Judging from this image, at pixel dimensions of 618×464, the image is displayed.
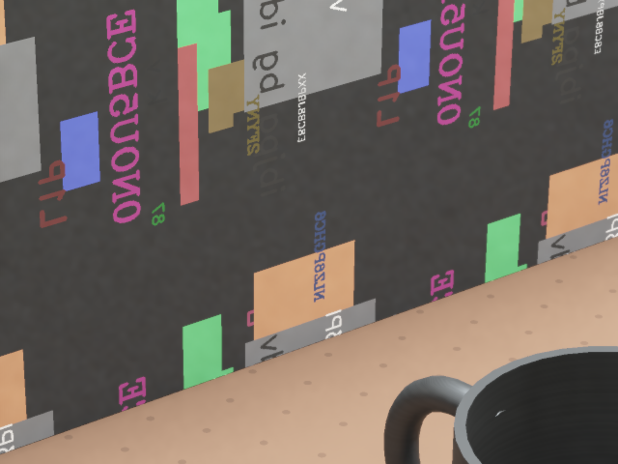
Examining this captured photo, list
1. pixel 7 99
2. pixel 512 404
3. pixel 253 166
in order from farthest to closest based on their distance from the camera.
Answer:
pixel 253 166, pixel 7 99, pixel 512 404

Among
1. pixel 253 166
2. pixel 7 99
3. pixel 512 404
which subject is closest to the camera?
pixel 512 404

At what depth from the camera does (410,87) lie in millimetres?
782

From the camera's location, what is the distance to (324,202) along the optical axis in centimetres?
77.9

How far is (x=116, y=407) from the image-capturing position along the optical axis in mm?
760

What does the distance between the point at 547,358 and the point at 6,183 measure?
0.569 feet

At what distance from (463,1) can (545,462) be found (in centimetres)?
19.1

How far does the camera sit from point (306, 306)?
79.3cm

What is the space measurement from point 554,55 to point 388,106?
0.07 m

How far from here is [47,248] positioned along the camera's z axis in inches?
28.29

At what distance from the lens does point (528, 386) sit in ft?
2.09

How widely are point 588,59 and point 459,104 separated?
5.8 centimetres

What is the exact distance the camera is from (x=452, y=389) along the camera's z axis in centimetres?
63.9

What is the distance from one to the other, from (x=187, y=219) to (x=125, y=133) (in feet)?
0.14

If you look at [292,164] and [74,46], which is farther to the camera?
[292,164]

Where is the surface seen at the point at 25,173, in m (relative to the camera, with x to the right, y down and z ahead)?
(-0.084, -0.017, 0.703)

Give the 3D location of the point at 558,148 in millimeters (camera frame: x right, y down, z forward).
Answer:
(88, -30, 836)

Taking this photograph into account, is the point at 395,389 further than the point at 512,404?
Yes

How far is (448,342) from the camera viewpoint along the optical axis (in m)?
0.80

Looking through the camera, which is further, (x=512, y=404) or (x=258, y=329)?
(x=258, y=329)

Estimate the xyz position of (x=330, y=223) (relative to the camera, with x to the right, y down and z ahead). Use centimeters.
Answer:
(0.7, -0.3, 78.4)

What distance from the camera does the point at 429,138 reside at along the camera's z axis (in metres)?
0.80

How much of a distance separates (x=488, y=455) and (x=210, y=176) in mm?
157
